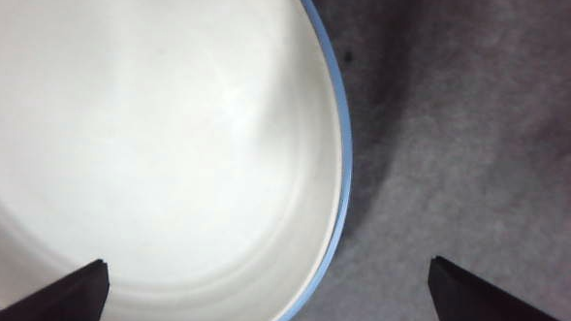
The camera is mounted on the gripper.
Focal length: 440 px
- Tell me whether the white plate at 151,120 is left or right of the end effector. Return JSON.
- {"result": "left"}
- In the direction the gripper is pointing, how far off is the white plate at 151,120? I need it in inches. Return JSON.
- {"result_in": 3.2}
